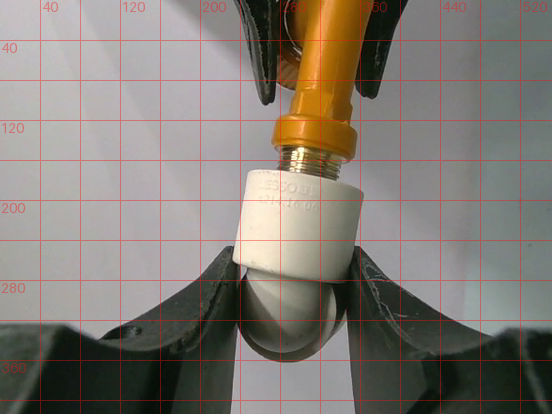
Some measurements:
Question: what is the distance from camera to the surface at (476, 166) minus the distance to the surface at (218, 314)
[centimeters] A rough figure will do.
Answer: about 61 cm

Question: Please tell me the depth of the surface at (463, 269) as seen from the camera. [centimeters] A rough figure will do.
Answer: about 75 cm

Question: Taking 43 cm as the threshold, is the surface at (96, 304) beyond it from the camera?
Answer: yep

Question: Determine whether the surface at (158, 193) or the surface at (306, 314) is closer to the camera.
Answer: the surface at (306, 314)

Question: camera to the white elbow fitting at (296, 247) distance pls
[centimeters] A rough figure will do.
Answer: about 12 cm

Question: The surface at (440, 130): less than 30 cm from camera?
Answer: nope

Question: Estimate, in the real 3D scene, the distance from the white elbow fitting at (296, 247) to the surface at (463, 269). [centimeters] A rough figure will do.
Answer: about 74 cm

